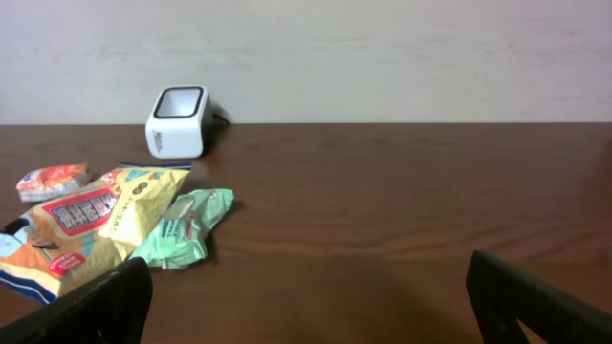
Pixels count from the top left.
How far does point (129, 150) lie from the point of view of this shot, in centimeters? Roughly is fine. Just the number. 55
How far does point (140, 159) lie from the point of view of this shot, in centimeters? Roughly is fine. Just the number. 52
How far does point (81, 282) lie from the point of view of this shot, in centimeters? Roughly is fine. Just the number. 26
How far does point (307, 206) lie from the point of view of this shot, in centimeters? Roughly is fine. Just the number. 39
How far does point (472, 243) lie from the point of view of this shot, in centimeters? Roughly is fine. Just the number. 33
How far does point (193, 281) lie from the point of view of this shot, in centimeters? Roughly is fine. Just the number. 30
